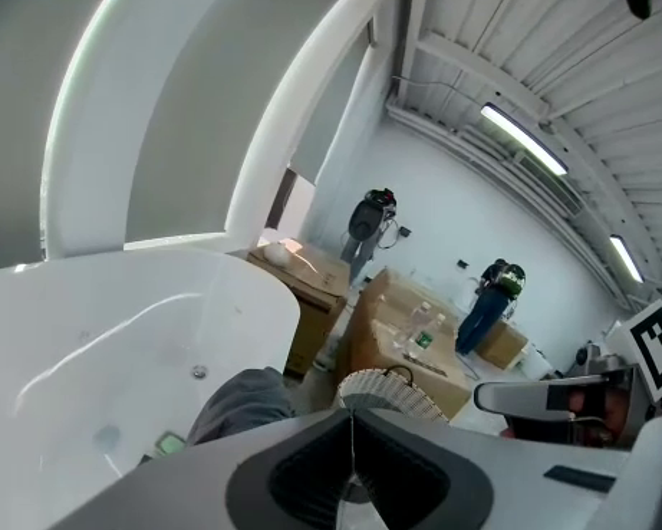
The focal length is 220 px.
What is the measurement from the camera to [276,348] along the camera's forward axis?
1.525 feet

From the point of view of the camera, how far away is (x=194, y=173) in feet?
3.028

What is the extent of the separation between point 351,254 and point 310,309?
1.773 meters

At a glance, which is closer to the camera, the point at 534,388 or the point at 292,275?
the point at 534,388

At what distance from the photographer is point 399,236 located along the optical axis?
3.333 metres

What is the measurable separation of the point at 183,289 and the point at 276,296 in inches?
14.50

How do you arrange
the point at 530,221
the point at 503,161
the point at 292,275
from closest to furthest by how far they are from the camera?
1. the point at 292,275
2. the point at 503,161
3. the point at 530,221

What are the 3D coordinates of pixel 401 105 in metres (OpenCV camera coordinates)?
(0.960, -2.373, 2.802)

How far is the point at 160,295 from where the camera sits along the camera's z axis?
673 mm

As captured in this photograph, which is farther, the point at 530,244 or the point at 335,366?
the point at 530,244

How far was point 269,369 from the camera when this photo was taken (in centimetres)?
35.5

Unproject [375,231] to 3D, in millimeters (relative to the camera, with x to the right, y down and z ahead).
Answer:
(475, -366, 2330)

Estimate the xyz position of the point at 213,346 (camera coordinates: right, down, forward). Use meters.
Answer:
(-0.492, 0.320, 0.800)

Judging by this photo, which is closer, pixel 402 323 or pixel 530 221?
pixel 402 323

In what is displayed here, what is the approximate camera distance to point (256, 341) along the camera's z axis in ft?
2.636

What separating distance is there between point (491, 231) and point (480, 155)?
3.952ft

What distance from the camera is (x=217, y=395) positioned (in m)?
0.294

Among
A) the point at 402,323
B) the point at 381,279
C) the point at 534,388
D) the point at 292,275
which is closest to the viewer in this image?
the point at 534,388

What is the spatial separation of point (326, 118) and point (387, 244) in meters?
2.055

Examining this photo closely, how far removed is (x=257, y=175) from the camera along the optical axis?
1.248 metres

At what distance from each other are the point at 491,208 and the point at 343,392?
11.907ft

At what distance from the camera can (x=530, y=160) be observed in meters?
2.081

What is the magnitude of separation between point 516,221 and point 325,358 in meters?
3.695
